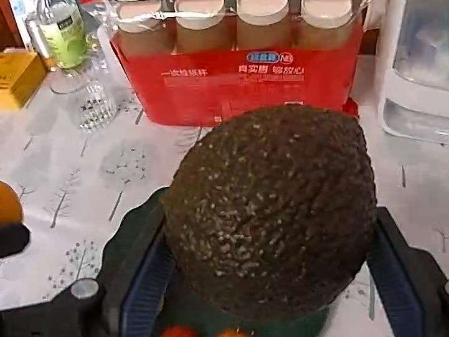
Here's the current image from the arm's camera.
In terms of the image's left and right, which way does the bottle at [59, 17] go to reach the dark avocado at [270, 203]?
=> Right
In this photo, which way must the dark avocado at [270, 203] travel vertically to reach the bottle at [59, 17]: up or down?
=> Up
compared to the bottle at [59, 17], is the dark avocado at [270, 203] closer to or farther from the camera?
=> Closer
